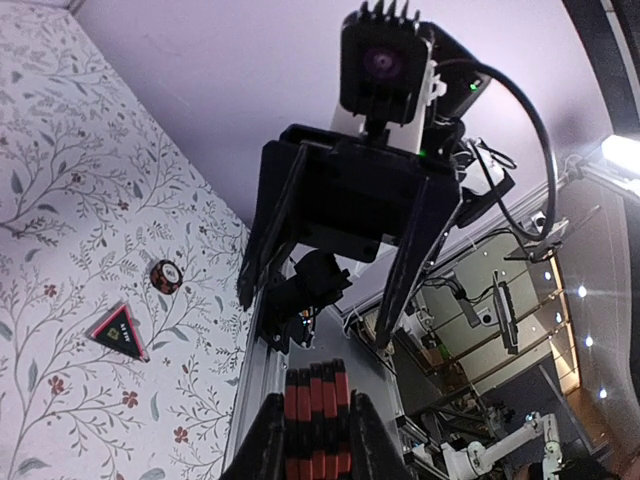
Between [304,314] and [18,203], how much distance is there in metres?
0.52

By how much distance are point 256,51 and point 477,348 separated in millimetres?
4437

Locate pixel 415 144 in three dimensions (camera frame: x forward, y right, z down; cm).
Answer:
(21.0, 6.4, -5.9)

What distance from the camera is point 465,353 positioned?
13.203 ft

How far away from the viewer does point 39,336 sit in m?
0.21

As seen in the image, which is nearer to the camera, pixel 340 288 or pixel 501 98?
pixel 340 288

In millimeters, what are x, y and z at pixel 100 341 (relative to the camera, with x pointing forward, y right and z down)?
(262, -200, 98)

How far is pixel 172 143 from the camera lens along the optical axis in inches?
23.98

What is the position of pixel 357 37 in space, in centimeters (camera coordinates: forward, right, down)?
(11.5, 1.6, -7.5)

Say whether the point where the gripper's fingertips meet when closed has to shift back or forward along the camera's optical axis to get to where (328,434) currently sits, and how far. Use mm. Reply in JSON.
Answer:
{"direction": "back", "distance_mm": 20}

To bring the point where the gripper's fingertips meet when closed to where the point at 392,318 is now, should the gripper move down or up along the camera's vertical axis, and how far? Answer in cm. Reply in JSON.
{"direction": "up", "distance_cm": 1.9}

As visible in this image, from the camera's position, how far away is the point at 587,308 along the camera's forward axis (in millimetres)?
3170

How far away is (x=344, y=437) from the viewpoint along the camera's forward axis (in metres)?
0.07

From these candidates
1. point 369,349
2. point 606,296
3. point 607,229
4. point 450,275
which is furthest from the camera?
point 606,296

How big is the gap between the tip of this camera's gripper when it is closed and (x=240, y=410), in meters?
0.33

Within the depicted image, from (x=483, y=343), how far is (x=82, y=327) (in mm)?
4588

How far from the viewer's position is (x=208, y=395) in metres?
0.34

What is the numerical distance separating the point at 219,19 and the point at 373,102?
0.61 metres

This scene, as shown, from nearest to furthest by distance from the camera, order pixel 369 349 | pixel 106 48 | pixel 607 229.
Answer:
1. pixel 106 48
2. pixel 369 349
3. pixel 607 229

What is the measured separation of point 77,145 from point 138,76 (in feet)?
1.10

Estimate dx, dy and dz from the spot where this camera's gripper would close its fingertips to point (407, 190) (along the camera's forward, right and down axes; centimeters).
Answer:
(7.3, 4.5, -7.4)

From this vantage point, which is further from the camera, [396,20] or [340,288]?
[340,288]

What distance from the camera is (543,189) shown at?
0.73 m

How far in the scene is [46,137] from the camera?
1.042 ft

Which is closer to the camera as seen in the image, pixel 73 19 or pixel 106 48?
pixel 73 19

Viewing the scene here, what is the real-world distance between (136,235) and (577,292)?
451.4 centimetres

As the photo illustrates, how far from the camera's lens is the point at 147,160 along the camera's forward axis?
19.79 inches
